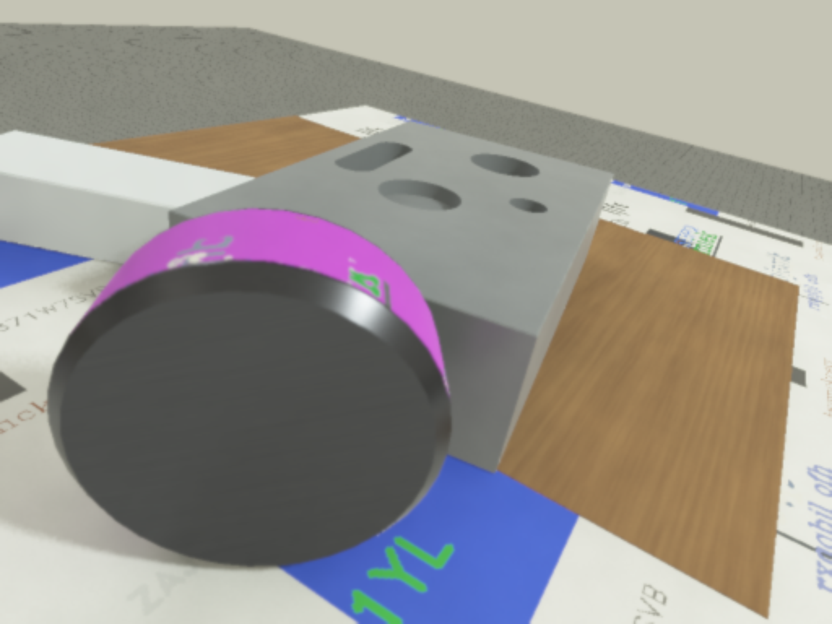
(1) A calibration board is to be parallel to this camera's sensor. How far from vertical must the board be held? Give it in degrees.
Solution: 30 degrees
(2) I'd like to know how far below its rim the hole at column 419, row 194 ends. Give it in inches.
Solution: 0.3 inches
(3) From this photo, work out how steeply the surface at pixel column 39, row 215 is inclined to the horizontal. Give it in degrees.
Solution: 90 degrees
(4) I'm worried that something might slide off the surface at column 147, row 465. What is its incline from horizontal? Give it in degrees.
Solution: 90 degrees
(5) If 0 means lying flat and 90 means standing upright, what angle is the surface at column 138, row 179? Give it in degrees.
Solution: 0 degrees
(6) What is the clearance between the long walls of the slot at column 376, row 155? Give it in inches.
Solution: 0.7 inches
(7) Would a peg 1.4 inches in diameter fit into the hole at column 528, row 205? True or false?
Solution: false
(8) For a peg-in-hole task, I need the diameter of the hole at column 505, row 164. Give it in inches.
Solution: 1.5 inches
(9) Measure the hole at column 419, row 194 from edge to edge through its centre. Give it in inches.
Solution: 1.4 inches
